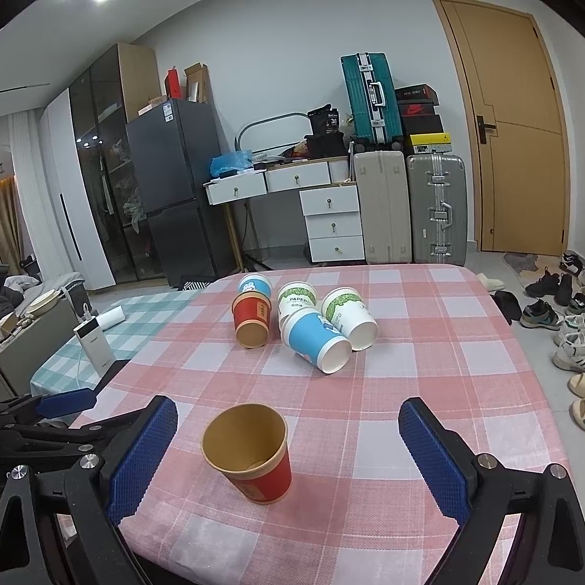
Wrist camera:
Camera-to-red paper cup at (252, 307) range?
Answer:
484 mm
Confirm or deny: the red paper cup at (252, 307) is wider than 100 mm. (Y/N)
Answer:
N
